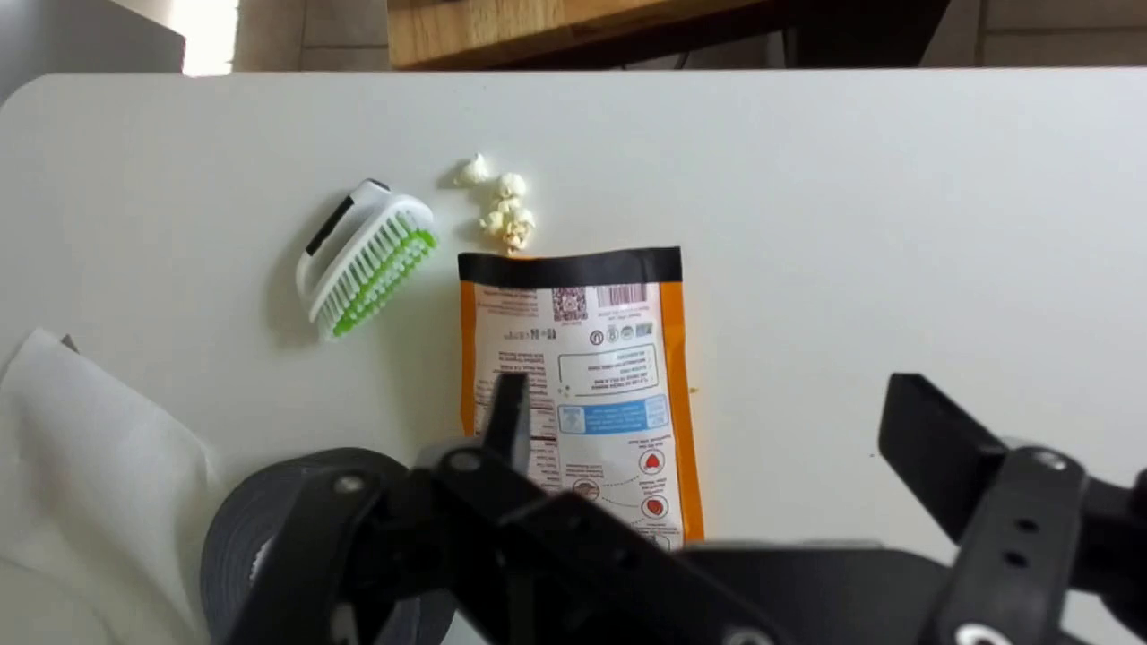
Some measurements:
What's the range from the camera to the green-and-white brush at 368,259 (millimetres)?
394 mm
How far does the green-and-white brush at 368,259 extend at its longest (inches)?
4.0 in
